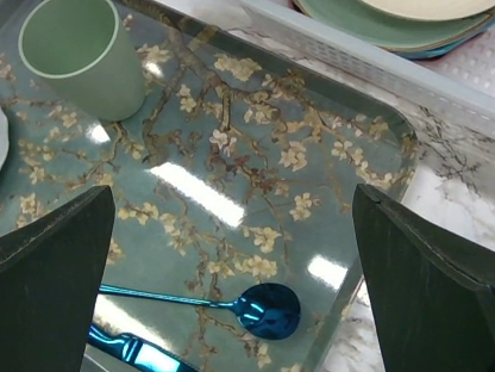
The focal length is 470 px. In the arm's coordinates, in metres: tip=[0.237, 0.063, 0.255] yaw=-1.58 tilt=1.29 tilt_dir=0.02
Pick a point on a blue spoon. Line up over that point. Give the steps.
Blue spoon: pixel (267, 310)
Spot straight below the gripper: (273, 281)
Error right in the picture ≈ -0.005 m
Error up in the picture ≈ -0.021 m
Picture right, in the arm's axes = (cos(yaw), sin(yaw)) = (cos(-1.58), sin(-1.58)) = (-0.009, -1.000)
Picture up, in the arm's axes = (-sin(yaw), cos(yaw)) = (1.000, -0.009)
Move = error right × picture right + error up × picture up = -0.005 × (-0.009, -1.000) + (-0.021) × (1.000, -0.009) = (-0.021, 0.005) m
New position = tip + move = (0.237, 0.063) + (-0.021, 0.005) = (0.216, 0.068) m
Distance to move = √((-0.021)² + 0.005²) = 0.022 m
Lined up before the move (within 0.02 m)? 0.022 ≥ 0.02, so no
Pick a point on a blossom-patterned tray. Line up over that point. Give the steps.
Blossom-patterned tray: pixel (240, 161)
Spot straight below the gripper: (273, 281)
Error right in the picture ≈ -0.026 m
Error up in the picture ≈ 0.102 m
Picture right, in the arm's axes = (cos(yaw), sin(yaw)) = (cos(-1.58), sin(-1.58)) = (-0.009, -1.000)
Picture up, in the arm's axes = (-sin(yaw), cos(yaw)) = (1.000, -0.009)
Move = error right × picture right + error up × picture up = -0.026 × (-0.009, -1.000) + 0.102 × (1.000, -0.009) = (0.102, 0.025) m
New position = tip + move = (0.237, 0.063) + (0.102, 0.025) = (0.339, 0.088) m
Distance to move = √(0.102² + 0.025²) = 0.105 m
Lined up before the move (within 0.02 m)? 0.105 ≥ 0.02, so no
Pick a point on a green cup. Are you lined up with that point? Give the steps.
Green cup: pixel (74, 43)
Spot straight below the gripper: (273, 281)
Error right in the picture ≈ -0.160 m
Error up in the picture ≈ 0.189 m
Picture right, in the arm's axes = (cos(yaw), sin(yaw)) = (cos(-1.58), sin(-1.58)) = (-0.009, -1.000)
Picture up, in the arm's axes = (-sin(yaw), cos(yaw)) = (1.000, -0.009)
Move = error right × picture right + error up × picture up = -0.160 × (-0.009, -1.000) + 0.189 × (1.000, -0.009) = (0.190, 0.158) m
New position = tip + move = (0.237, 0.063) + (0.190, 0.158) = (0.427, 0.221) m
Distance to move = √(0.190² + 0.158²) = 0.247 m
Lined up (within 0.02 m)? 0.247 ≥ 0.02, so no
